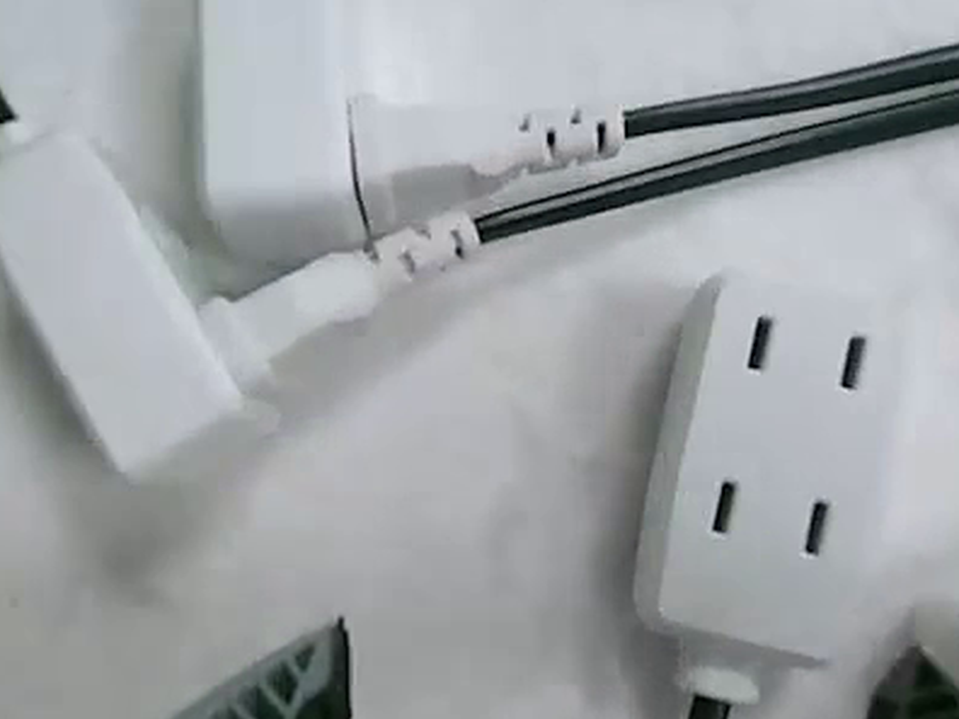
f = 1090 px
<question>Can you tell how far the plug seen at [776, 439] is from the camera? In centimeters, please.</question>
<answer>About 14.5 cm.</answer>
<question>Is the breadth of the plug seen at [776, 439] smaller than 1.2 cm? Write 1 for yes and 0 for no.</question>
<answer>0</answer>
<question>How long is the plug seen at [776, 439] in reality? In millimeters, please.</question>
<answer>About 57 mm.</answer>
